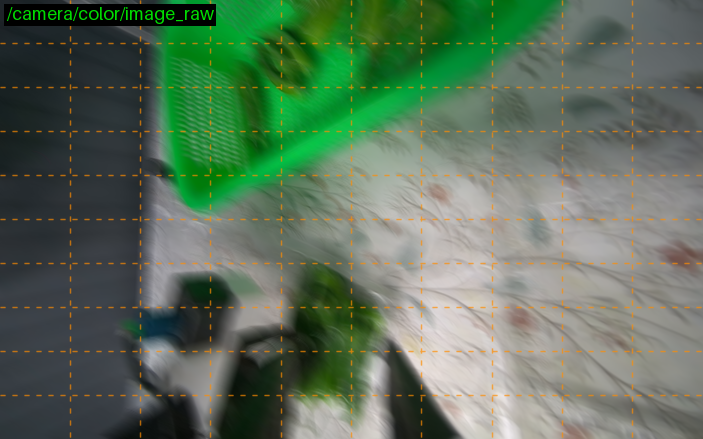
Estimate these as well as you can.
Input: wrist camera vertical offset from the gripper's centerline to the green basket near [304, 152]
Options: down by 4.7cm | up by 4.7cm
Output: up by 4.7cm
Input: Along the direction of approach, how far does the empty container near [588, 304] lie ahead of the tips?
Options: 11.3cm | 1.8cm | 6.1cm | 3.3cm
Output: 6.1cm
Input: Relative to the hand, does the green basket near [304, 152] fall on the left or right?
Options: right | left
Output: left
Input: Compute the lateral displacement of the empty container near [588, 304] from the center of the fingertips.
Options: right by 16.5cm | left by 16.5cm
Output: right by 16.5cm
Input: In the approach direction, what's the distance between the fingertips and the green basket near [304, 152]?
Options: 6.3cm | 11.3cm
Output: 11.3cm
